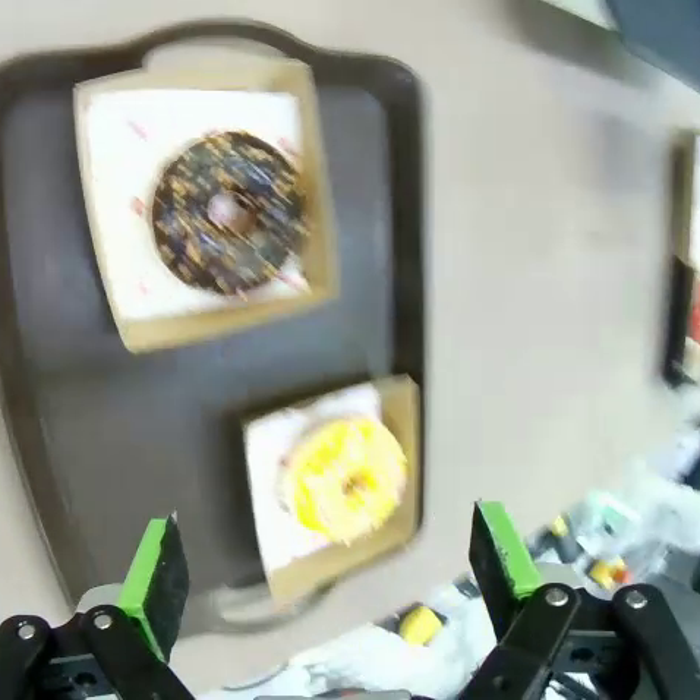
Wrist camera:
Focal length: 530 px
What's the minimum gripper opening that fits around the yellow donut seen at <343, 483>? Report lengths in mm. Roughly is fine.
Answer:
89
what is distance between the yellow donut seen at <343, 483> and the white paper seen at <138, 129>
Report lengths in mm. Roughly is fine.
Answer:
265
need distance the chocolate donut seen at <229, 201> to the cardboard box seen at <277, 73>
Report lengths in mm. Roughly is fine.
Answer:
84
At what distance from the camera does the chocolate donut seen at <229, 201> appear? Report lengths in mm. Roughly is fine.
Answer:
273
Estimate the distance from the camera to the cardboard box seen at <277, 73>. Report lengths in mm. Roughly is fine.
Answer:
277
